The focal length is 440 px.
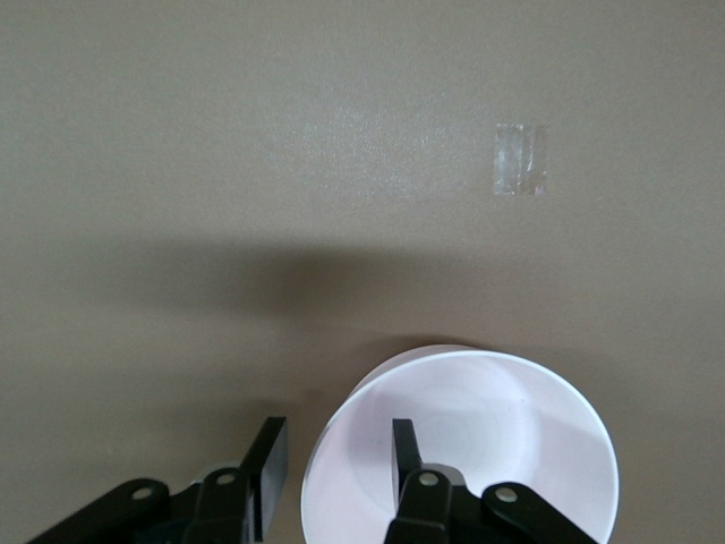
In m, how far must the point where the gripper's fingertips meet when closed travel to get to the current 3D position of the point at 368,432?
0.04

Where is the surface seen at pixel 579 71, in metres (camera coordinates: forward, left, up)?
(0.186, -0.091, 0.087)

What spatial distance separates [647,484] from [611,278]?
0.345ft

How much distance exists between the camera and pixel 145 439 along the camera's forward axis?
0.653 feet

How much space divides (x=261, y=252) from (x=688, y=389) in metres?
0.21

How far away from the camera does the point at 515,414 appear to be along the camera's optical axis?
20.2 cm

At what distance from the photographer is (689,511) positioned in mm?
216

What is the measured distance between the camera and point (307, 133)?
0.606 feet

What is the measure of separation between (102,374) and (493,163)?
19.6 centimetres

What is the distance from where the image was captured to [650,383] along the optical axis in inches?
8.11

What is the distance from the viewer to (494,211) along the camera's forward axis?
0.631 feet

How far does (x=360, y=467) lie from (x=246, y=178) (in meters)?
0.14

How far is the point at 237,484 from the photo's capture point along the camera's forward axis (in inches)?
4.47

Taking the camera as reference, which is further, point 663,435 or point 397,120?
point 663,435

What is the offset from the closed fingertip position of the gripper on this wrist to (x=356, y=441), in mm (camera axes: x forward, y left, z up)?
(36, -6, -13)

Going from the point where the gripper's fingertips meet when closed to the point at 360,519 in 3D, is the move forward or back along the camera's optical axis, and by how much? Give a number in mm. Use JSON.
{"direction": "forward", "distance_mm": 30}

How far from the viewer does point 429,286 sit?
0.20 m

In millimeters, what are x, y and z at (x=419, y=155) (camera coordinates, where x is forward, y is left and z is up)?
(188, -23, 52)

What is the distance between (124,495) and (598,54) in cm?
23.0

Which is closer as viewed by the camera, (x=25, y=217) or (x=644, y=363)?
(x=25, y=217)

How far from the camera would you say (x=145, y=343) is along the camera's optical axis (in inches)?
7.61

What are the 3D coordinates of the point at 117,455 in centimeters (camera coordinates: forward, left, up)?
(20.0, 11.4, -8.2)

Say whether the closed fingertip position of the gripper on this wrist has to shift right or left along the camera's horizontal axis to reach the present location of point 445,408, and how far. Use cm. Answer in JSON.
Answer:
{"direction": "right", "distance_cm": 4.7}

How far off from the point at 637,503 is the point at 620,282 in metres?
0.11
